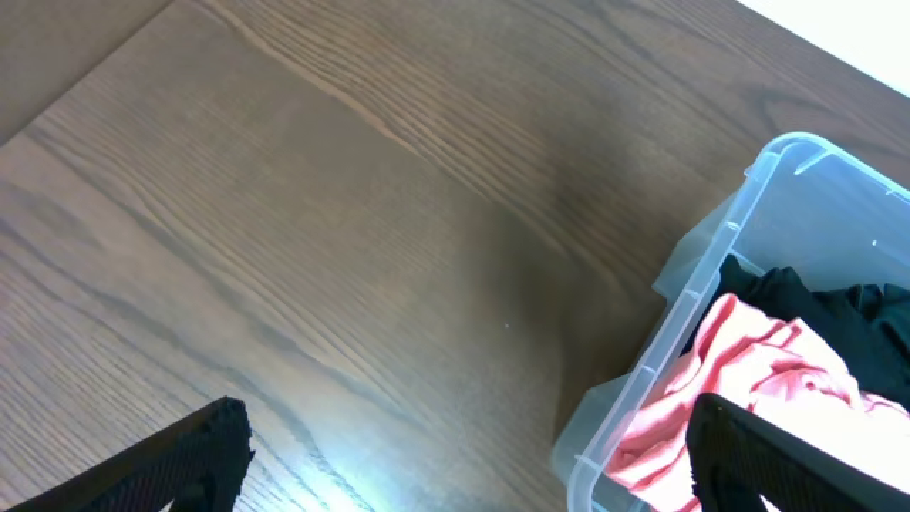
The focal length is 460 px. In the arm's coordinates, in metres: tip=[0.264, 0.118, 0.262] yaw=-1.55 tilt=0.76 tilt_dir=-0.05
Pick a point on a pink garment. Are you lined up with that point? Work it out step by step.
Pink garment: pixel (752, 371)
Going straight down, the gripper lands at: (430, 405)
Error right in the image ≈ 0.172 m
Error up in the image ≈ 0.020 m
Image right, in the arm's axes = (cos(yaw), sin(yaw)) = (cos(-1.55), sin(-1.55)) = (0.021, -1.000)
Image up, in the arm's axes = (-sin(yaw), cos(yaw)) = (1.000, 0.021)
Move = error right × image right + error up × image up = 0.172 × (0.021, -1.000) + 0.020 × (1.000, 0.021) = (0.024, -0.172) m
Target = tip + move = (0.264, 0.118) + (0.024, -0.172) = (0.288, -0.054) m
Length of the move = √(0.024² + (-0.172)²) = 0.174 m
Lined up (within 0.02 m)? 0.174 ≥ 0.02, so no
